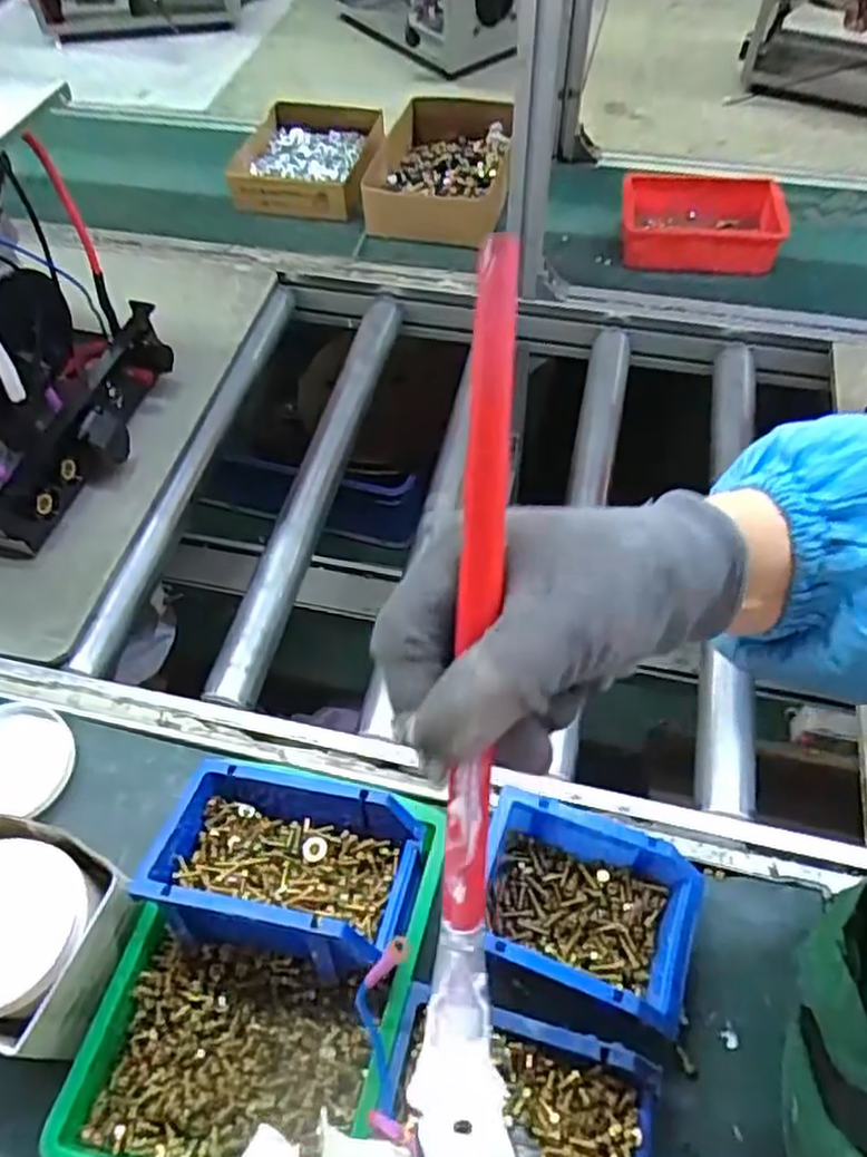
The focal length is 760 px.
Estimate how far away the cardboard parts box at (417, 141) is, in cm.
107.2
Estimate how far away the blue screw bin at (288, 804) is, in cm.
49.2
